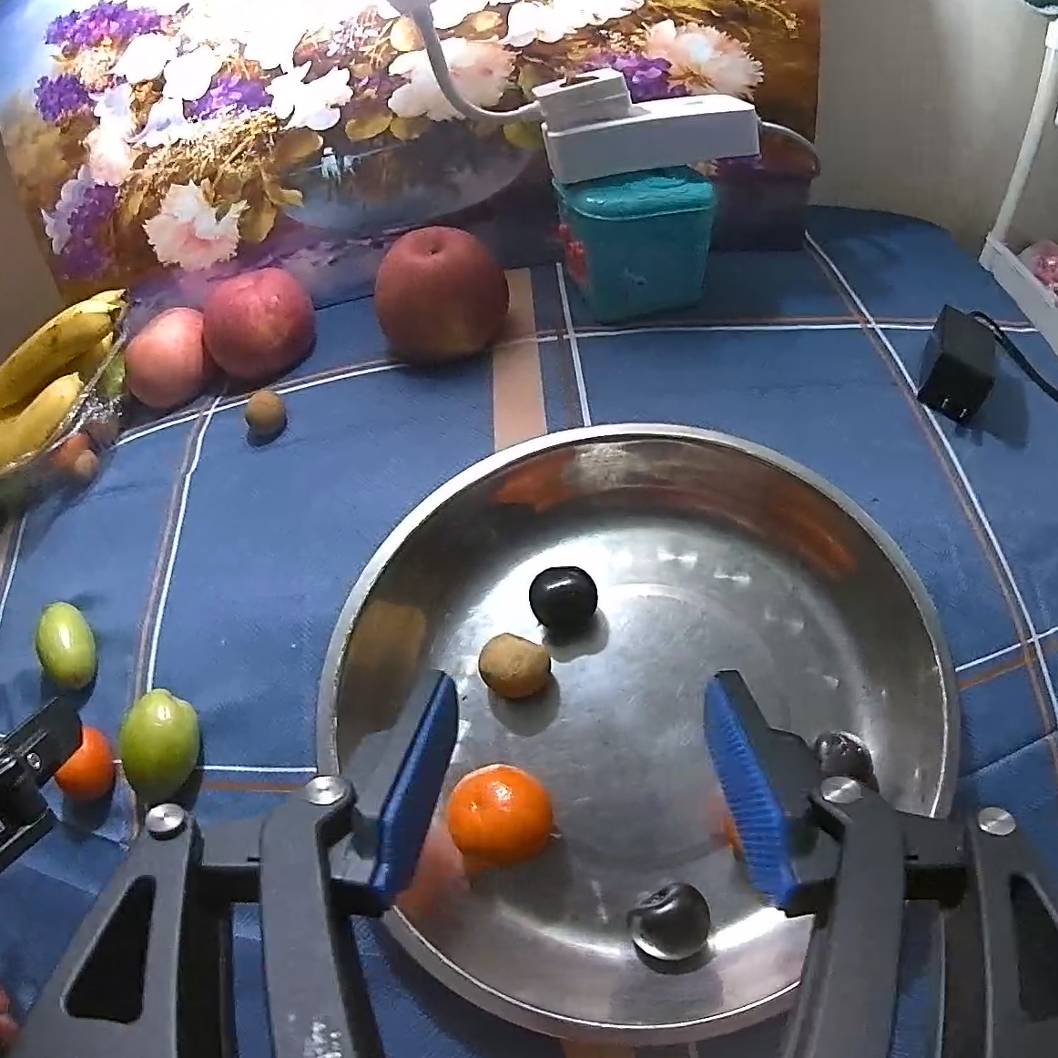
(1) If the black adapter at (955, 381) started tipping sideways toward the tangerine at (500, 812), which side of the black adapter, right or left as the camera sees it, would need a brace?
Solution: left
(2) If depth is the z coordinate along the optical axis, pointing away from the lens, is the depth of the tangerine at (500, 812) lower than that of the black adapter?
Solution: yes
(3) Sliding the tangerine at (500, 812) away from the black adapter? Push it right or left, as the camera sees it?
Solution: left
(4) A robot ignoring depth compares the image sizes of the tangerine at (500, 812) and the black adapter. Would it overestimate or underestimate the true size of the tangerine at (500, 812) relative to the black adapter?
Solution: overestimate
